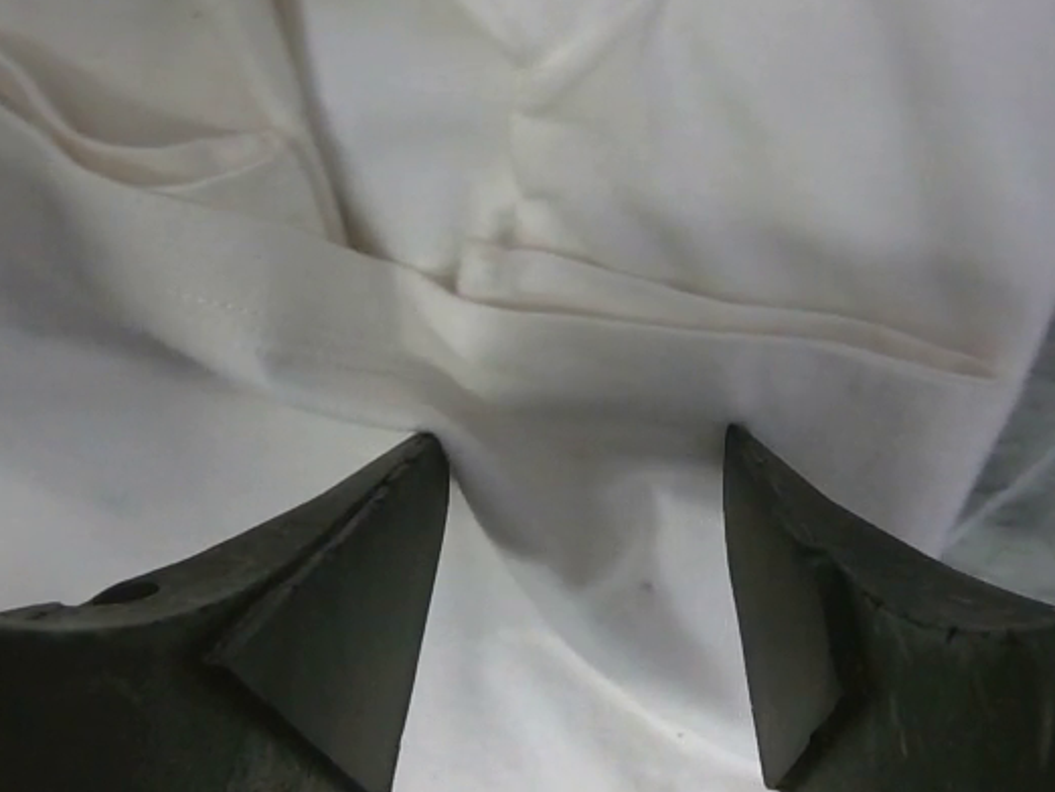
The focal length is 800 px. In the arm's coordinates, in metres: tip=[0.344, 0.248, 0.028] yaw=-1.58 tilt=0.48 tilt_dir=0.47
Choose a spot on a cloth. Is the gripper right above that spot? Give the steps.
Cloth: pixel (561, 173)
Going straight down, the gripper lands at: (587, 443)
Error right in the picture: about -0.002 m
Error up in the picture: about 0.052 m
Picture right, in the arm's axes = (cos(yaw), sin(yaw)) = (cos(-1.58), sin(-1.58)) = (-0.009, -1.000)
Picture up, in the arm's axes = (-sin(yaw), cos(yaw)) = (1.000, -0.009)
Move = error right * picture right + error up * picture up = -0.002 * (-0.009, -1.000) + 0.052 * (1.000, -0.009) = (0.052, 0.002) m
Goal = tip + move = (0.344, 0.248) + (0.052, 0.002) = (0.396, 0.250) m
Length of the move = sqrt(0.052^2 + 0.002^2) = 0.052 m
Lined up (within 0.02 m)? 0.052 >= 0.02, so no
